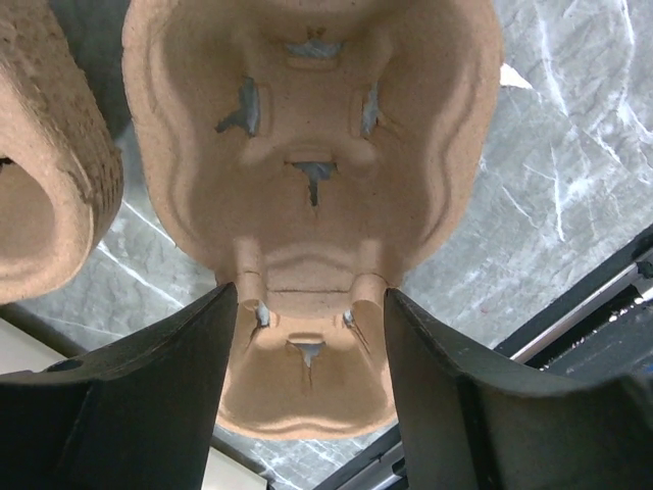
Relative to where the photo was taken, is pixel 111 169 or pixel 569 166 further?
pixel 569 166

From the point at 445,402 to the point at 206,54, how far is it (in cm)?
11.4

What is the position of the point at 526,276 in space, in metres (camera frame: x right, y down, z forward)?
(0.107, 0.015, 0.211)

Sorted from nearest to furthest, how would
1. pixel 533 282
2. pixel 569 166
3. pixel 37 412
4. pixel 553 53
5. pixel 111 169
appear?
1. pixel 37 412
2. pixel 111 169
3. pixel 553 53
4. pixel 569 166
5. pixel 533 282

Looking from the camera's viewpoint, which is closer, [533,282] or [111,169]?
[111,169]

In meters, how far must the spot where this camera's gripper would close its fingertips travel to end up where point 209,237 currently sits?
0.042

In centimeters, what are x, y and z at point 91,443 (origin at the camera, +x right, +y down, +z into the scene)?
(-3.6, 3.0, 6.0)

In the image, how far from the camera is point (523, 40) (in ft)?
0.475

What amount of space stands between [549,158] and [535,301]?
87mm

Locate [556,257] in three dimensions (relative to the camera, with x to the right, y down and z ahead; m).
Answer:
(0.119, 0.005, 0.204)

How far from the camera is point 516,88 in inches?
6.09

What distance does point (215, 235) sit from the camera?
0.139 meters

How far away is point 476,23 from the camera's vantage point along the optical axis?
101 mm

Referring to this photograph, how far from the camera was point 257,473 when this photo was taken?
318mm

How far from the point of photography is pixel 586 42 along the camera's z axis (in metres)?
0.146

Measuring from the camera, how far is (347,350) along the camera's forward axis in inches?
8.96

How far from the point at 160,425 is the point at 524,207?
0.174 meters

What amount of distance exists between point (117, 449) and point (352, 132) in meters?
0.130

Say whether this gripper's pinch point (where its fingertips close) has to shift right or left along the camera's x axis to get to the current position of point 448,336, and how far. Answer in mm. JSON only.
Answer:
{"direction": "right", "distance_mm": 35}

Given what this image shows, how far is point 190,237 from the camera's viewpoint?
0.134m

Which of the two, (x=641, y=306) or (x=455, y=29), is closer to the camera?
(x=455, y=29)

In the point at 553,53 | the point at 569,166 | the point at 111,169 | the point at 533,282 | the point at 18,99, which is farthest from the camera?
the point at 533,282

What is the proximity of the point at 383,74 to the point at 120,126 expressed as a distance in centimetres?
10.3

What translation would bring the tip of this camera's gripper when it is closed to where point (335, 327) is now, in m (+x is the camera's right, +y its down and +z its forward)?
(0.011, 0.027, 0.073)

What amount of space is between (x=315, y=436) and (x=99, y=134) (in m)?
0.175

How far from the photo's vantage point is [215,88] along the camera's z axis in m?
0.129

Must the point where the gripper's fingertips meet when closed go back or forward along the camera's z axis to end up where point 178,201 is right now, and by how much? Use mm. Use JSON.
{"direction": "back", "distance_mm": 22}
